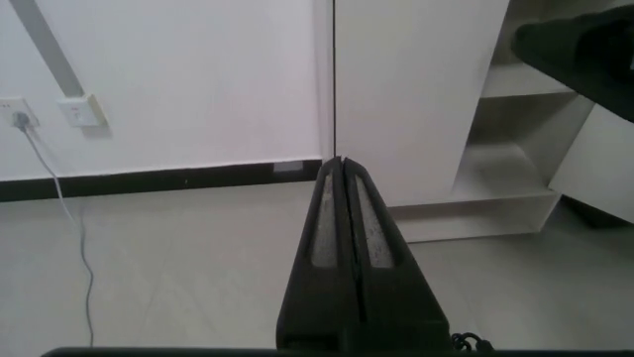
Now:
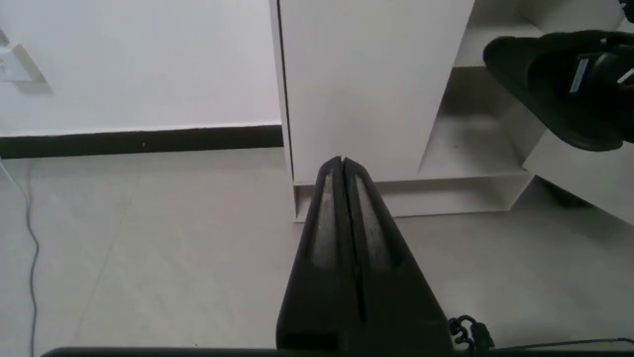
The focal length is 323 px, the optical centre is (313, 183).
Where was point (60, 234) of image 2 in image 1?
[113, 264]
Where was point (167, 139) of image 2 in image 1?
[210, 175]
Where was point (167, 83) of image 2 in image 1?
[214, 124]
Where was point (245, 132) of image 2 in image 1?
[281, 167]
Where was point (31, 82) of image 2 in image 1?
[97, 127]
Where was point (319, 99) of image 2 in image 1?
[363, 128]
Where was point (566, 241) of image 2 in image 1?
[599, 260]
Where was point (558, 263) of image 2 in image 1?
[595, 281]
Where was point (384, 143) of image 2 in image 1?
[420, 167]
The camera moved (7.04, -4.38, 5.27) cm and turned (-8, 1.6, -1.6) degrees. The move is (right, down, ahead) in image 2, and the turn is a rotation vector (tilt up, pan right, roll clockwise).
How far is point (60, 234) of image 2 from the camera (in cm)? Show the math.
In image 1: (113, 264)
Lens distortion: small
With the camera's turn undone = (113, 264) rotated by (8, -1.6, 1.6) degrees = (104, 213)
Shift in x = 104 − 60 = 44 px
Pixels from centre = 104 − 313 = -209 px
Depth = (focal length × move right − pixels from centre × move ahead) / shift = (323 × 7.04 − (-209) × 5.27) / 44 = (2273.92 − (-1101.43)) / 44 = 3375.35 / 44 = 76.7 cm
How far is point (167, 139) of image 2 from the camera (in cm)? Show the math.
In image 1: (210, 175)
Lens distortion: small
With the camera's turn undone = (210, 175) rotated by (8, -1.6, 1.6) degrees = (199, 126)
Shift in x = 199 − 167 = 32 px
Pixels from centre = 199 − 313 = -114 px
Depth = (focal length × move right − pixels from centre × move ahead) / shift = (323 × 7.04 − (-114) × 5.27) / 32 = (2273.92 − (-600.78)) / 32 = 2874.7 / 32 = 89.8 cm
